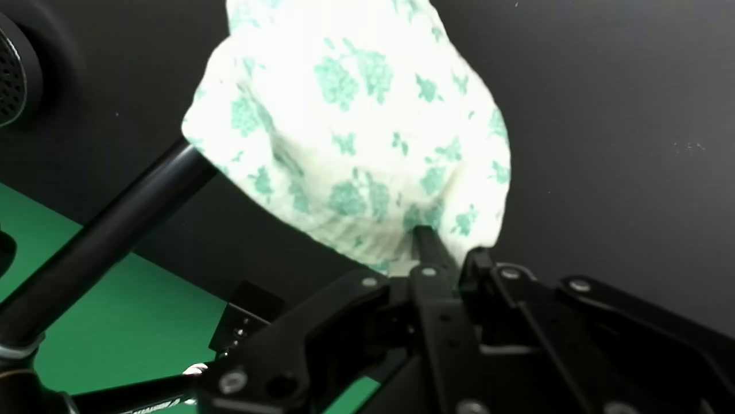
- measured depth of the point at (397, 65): 14.6 centimetres
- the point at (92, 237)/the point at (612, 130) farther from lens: the point at (612, 130)
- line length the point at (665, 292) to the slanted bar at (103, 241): 40.1 centimetres
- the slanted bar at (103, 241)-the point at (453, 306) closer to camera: the point at (453, 306)
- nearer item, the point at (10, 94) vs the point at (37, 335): the point at (37, 335)
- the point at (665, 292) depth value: 35.1 centimetres
